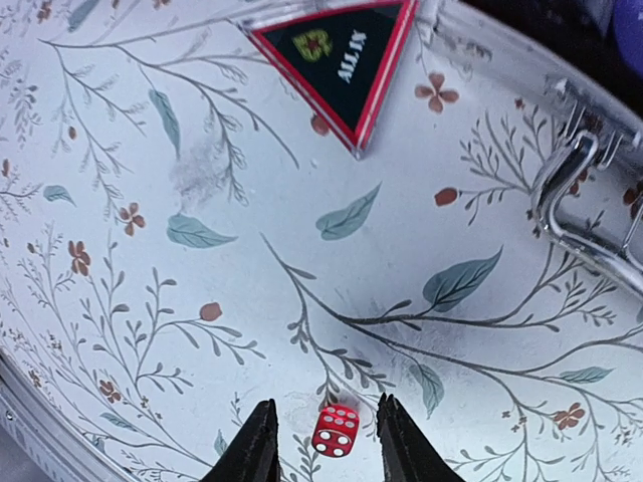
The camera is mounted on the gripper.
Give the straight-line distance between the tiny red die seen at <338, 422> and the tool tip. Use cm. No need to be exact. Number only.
3
